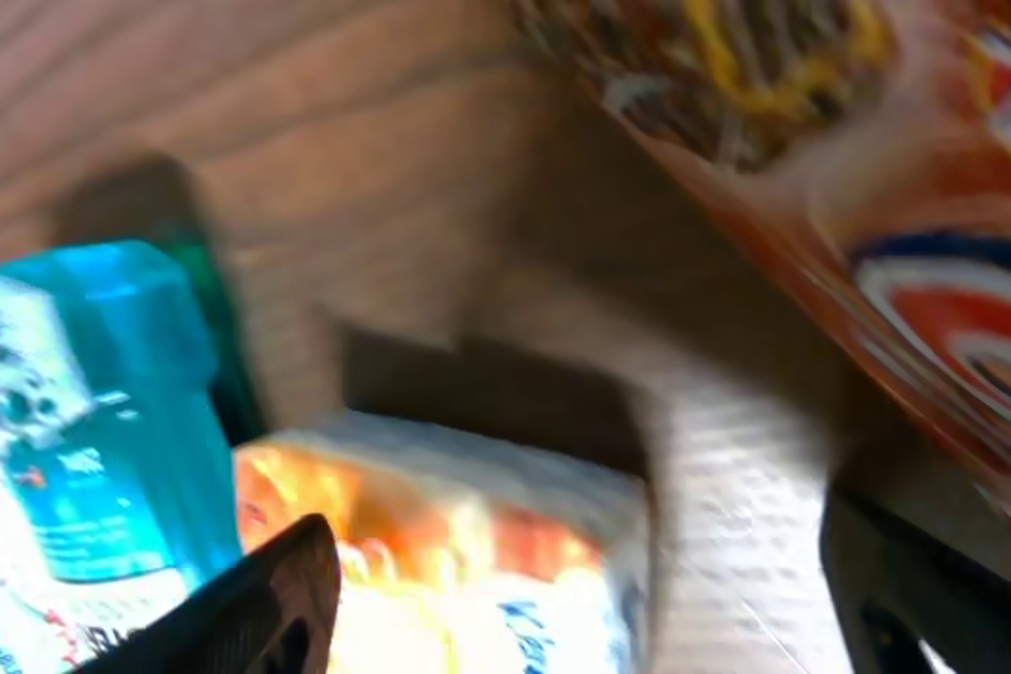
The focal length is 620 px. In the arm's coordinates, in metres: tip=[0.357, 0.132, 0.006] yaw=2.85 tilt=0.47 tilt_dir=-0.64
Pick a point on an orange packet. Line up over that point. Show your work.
Orange packet: at (457, 540)
Spot straight below the gripper: (562, 556)
Gap right in the picture ≈ -0.015 m
Gap up in the picture ≈ 0.002 m
Picture right, in the arm's axes = (cos(yaw), sin(yaw)) = (cos(2.85), sin(2.85)) = (-0.958, 0.287)
Picture up, in the arm's axes = (-sin(yaw), cos(yaw)) = (-0.287, -0.958)
Move = gap right × picture right + gap up × picture up = -0.015 × (-0.958, 0.287) + 0.002 × (-0.287, -0.958) = (0.014, -0.006) m
New position = tip + move = (0.357, 0.132) + (0.014, -0.006) = (0.371, 0.126) m
Length of the move = √(0.014² + (-0.006)²) = 0.015 m
Lined up already (within 0.02 m)? 0.015 < 0.02, so yes
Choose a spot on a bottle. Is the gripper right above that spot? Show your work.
Bottle: at (76, 430)
Spot straight below the gripper: (562, 556)
Gap right in the picture ≈ -0.103 m
Gap up in the picture ≈ 0.006 m
Picture right, in the arm's axes = (cos(yaw), sin(yaw)) = (cos(2.85), sin(2.85)) = (-0.958, 0.287)
Picture up, in the arm's axes = (-sin(yaw), cos(yaw)) = (-0.287, -0.958)
Move = gap right × picture right + gap up × picture up = -0.103 × (-0.958, 0.287) + 0.006 × (-0.287, -0.958) = (0.097, -0.035) m
New position = tip + move = (0.357, 0.132) + (0.097, -0.035) = (0.454, 0.097) m
Length of the move = √(0.097² + (-0.035)²) = 0.103 m
Lined up (within 0.02 m)? 0.103 ≥ 0.02, so no
